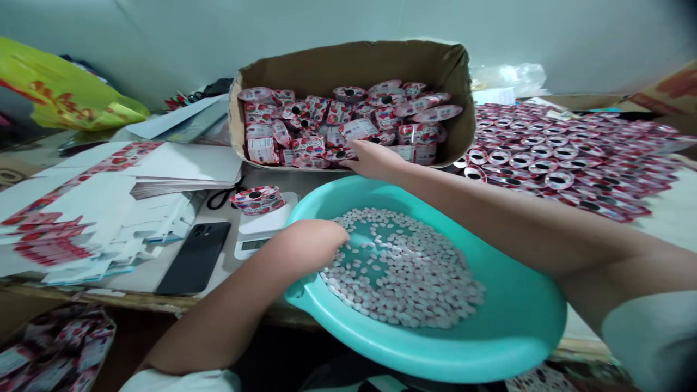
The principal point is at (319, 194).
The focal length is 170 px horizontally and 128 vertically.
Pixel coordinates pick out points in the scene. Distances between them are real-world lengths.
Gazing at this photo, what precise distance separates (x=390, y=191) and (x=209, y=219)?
41.8 cm

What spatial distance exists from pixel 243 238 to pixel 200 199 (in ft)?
0.724

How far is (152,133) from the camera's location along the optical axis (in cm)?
52.2

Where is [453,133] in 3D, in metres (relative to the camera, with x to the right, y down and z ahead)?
(0.305, -0.185, 0.390)

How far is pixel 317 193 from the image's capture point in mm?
296

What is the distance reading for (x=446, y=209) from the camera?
0.237 m

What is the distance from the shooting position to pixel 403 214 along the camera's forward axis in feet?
1.184

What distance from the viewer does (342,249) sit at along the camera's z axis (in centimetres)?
31.0

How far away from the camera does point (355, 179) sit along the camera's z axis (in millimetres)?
321

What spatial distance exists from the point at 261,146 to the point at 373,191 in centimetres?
30.3

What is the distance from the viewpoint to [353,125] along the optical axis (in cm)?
41.3

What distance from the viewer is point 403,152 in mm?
399

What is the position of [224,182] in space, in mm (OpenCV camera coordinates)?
(-219, -37, 396)

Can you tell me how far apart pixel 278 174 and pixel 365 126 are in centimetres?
28.8

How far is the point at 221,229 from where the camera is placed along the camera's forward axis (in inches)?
14.59

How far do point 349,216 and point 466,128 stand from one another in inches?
13.02

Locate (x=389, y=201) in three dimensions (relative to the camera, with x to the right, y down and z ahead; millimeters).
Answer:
(147, 19, 362)
